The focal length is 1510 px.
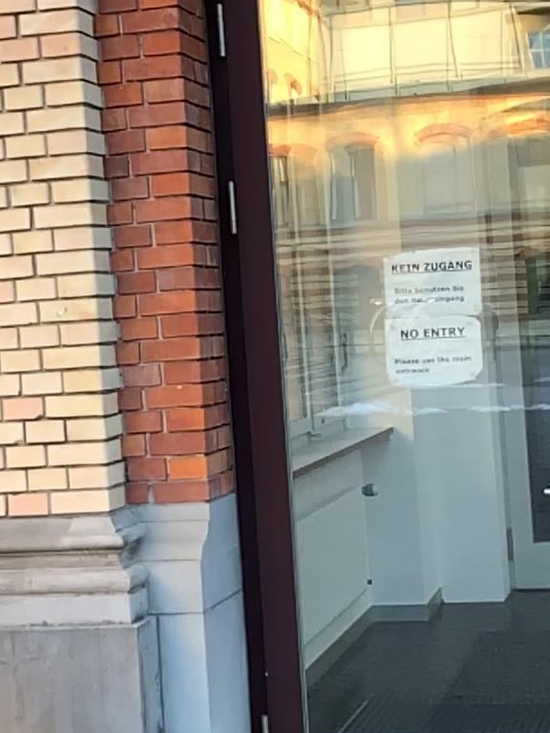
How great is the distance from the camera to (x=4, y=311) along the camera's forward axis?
4474mm

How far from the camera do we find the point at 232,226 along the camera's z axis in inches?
180

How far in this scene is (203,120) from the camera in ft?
15.0

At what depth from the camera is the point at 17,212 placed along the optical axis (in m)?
4.44

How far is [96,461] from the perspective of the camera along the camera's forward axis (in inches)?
175

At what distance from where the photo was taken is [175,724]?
173 inches

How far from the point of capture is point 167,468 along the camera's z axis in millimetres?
4481
